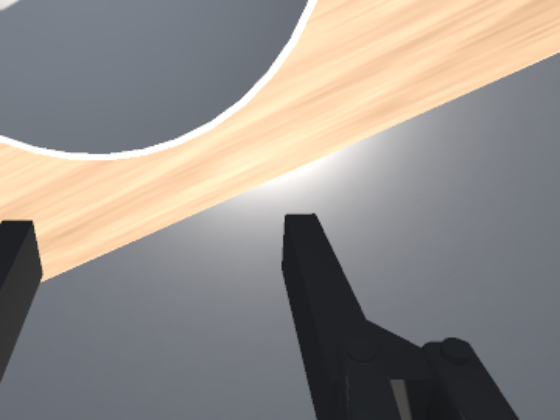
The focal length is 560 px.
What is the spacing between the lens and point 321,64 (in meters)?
0.294

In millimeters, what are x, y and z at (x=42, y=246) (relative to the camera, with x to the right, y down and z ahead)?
(-148, 23, 330)

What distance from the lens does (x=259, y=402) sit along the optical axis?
1845mm

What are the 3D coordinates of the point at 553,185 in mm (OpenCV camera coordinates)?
(684, -63, 1528)

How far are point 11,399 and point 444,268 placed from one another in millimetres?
1388

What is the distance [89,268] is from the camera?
1.475 m

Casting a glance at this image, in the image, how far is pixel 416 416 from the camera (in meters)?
0.095

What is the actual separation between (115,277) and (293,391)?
28.05 inches

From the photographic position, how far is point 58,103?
0.792 ft

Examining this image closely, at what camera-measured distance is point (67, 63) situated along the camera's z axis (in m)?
0.250

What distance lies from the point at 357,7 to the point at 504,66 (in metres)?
0.088

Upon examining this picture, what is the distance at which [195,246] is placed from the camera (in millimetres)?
1483

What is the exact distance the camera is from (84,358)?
5.418 feet
